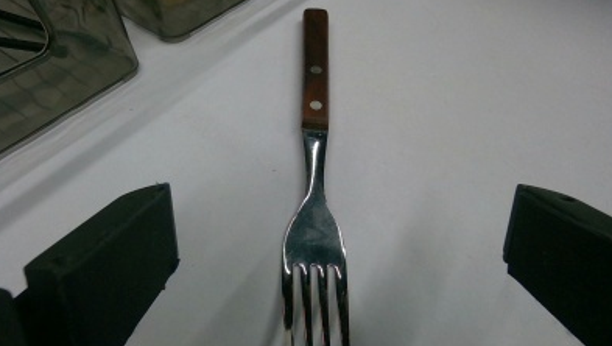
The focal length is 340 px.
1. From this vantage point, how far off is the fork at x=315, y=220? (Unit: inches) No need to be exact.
5 in.
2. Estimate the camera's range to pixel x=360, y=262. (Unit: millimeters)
130 mm.
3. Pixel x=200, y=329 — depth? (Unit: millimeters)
112 mm.
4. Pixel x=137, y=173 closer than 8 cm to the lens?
No.
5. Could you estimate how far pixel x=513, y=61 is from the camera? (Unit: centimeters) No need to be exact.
21 cm.
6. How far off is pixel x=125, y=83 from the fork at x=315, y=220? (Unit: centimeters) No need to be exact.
12 cm.
